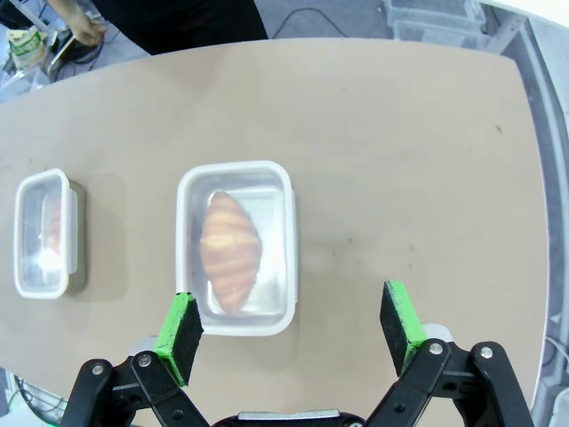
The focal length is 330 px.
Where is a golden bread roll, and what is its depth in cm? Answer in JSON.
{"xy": [229, 244], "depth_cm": 35.9}
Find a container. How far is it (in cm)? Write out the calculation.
Pixel: (260, 187)
Edge pixels: (236, 163), (236, 334)
Size in pixels = 334 - 163 = 171 px
Real size ≈ 19.5 cm
Distance = focal length * real size / size in pixels = 330 * 19.5 / 171 = 37.6 cm
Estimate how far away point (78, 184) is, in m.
0.442
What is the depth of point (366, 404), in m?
0.358
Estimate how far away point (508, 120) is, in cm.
38.1
